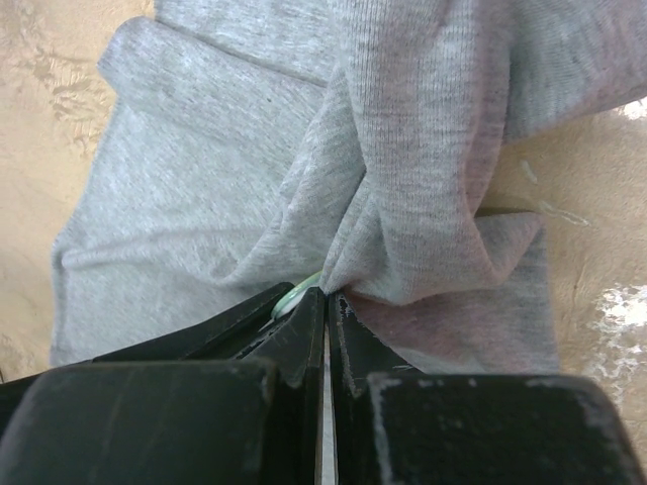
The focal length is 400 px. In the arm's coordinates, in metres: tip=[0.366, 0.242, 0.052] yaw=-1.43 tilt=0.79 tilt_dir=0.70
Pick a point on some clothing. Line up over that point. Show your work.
Clothing: at (367, 103)
Where the gripper would land: (367, 271)
Gap right in the picture ≈ 0.028 m
Gap up in the picture ≈ 0.064 m
Picture right, in the arm's axes = (cos(yaw), sin(yaw)) = (cos(-1.43), sin(-1.43)) = (0.140, -0.990)
Picture up, in the arm's axes = (-sin(yaw), cos(yaw)) = (0.990, 0.140)
Move = gap right × picture right + gap up × picture up = 0.028 × (0.140, -0.990) + 0.064 × (0.990, 0.140) = (0.067, -0.019) m
New position = tip + move = (0.366, 0.242) + (0.067, -0.019) = (0.433, 0.223) m
Length of the move = √(0.067² + (-0.019)²) = 0.070 m
Lined up before the move (within 0.02 m)? 0.070 ≥ 0.02, so no
